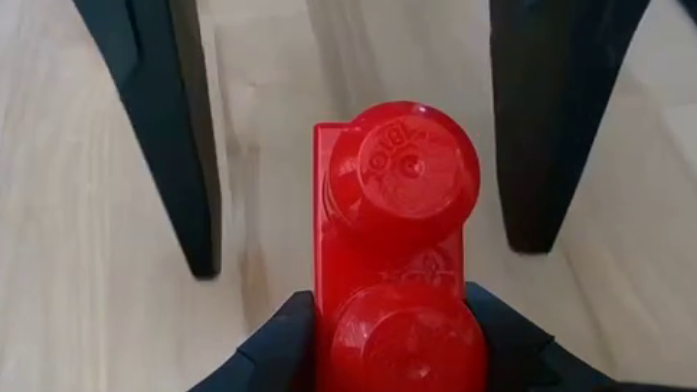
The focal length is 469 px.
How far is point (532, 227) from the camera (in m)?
0.085
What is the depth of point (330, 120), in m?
0.195
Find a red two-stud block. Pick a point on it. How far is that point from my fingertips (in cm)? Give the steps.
Where the fingertips would meet: at (363, 322), depth ~ 11.0 cm
Red two-stud block: at (399, 286), depth ~ 7.1 cm
Ahead = object depth - fingertip depth = 7.1 - 11.0 = -3.9 cm
Right of the fingertips ~ 0.2 cm
Down from the fingertips ~ -1.2 cm
Straight-line distance = sqrt(ahead**2 + right**2 + down**2) = sqrt((-3.9)**2 + 0.2**2 + (-1.2)**2) = 4.1 cm
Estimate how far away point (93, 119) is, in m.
0.195
